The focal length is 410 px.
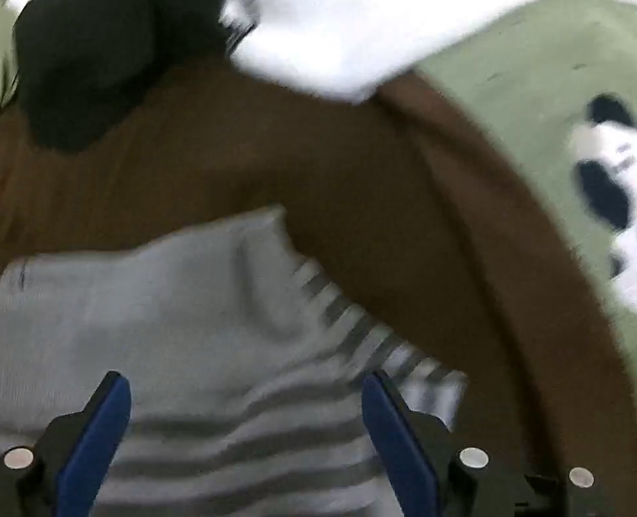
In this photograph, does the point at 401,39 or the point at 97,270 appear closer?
the point at 97,270

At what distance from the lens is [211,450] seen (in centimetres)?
15.4

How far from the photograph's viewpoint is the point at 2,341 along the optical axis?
184 mm

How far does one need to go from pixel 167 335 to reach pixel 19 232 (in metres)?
0.22

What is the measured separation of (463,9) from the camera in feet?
0.77

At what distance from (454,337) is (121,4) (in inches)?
16.02

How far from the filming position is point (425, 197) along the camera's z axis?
0.934ft

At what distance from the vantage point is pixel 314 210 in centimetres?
28.2

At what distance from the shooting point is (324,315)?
21.0cm

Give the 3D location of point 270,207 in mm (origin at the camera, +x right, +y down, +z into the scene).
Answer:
(-34, -36, 284)

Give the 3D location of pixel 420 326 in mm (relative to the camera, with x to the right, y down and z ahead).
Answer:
(61, 40, 233)

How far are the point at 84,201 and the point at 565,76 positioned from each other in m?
0.37

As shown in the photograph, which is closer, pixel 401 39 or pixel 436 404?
pixel 436 404

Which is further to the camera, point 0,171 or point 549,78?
point 0,171

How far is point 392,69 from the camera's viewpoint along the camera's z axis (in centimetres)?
28.9

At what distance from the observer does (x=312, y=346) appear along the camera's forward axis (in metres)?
0.19

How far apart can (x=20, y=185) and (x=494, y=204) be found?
1.324 ft

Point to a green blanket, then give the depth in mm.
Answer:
(575,161), 175 mm
